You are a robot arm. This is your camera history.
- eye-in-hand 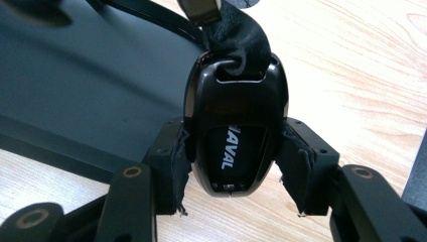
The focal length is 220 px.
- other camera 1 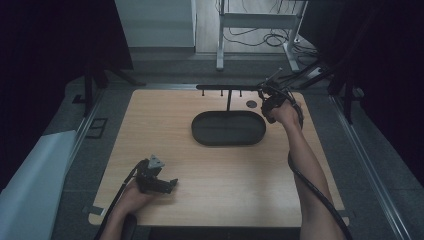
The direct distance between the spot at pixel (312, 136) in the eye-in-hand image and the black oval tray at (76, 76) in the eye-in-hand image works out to two hundred nine millimetres.
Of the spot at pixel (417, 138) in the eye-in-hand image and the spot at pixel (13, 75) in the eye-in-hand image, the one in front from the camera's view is the spot at pixel (13, 75) in the eye-in-hand image.
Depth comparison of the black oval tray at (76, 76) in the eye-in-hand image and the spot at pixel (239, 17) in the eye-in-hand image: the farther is the black oval tray at (76, 76) in the eye-in-hand image.
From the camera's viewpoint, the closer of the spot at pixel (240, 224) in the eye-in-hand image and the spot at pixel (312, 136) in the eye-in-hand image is the spot at pixel (312, 136) in the eye-in-hand image.
